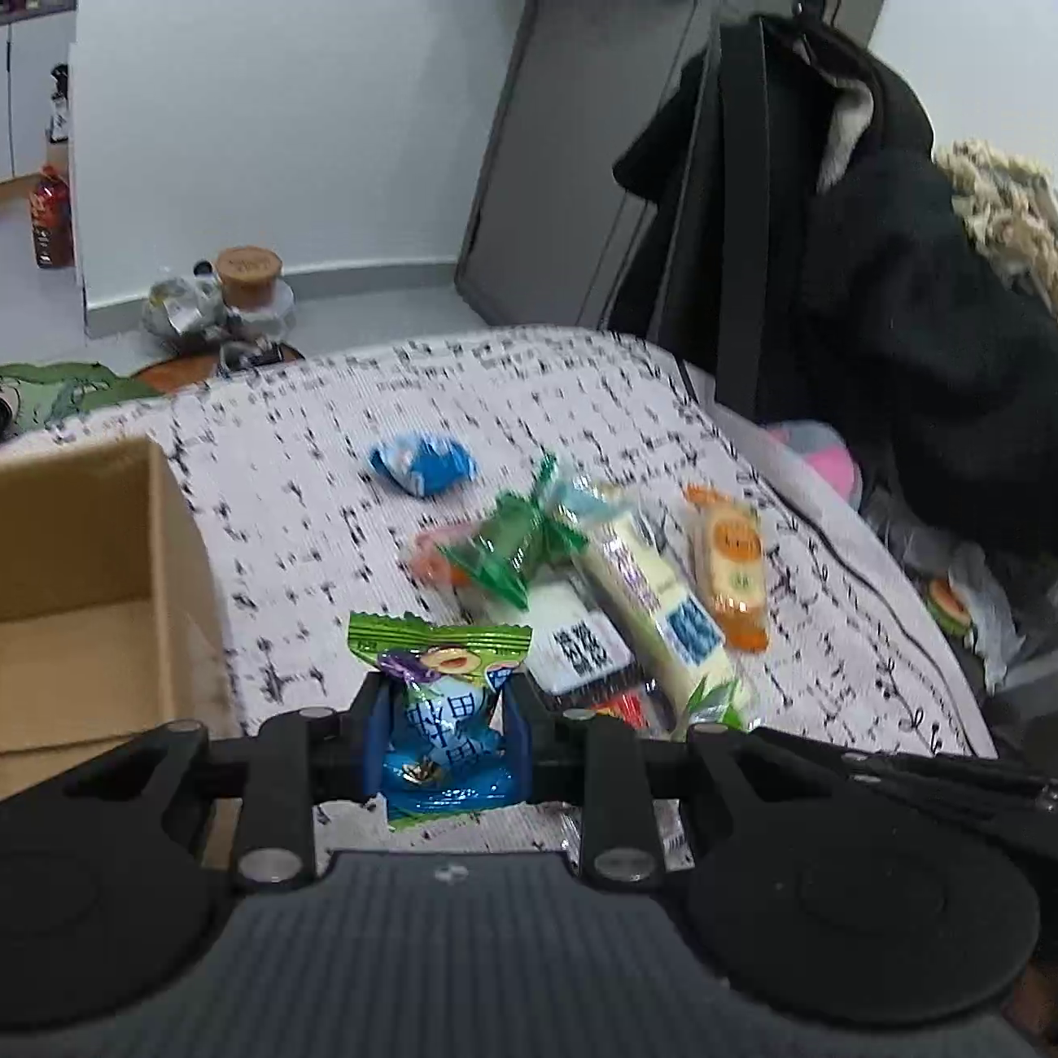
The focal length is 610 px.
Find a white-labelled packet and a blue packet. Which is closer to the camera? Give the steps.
White-labelled packet: pixel (576, 640), depth ≈ 27.4 cm
Blue packet: pixel (421, 463), depth ≈ 33.2 cm
Comparison: 27.4 < 33.2
Answer: white-labelled packet
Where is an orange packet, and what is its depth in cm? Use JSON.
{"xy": [732, 570], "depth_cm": 31.3}
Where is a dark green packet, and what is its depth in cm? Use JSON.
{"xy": [503, 553], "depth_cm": 27.2}
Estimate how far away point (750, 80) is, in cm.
29.7
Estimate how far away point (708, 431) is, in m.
0.404
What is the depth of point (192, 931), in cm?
4.6
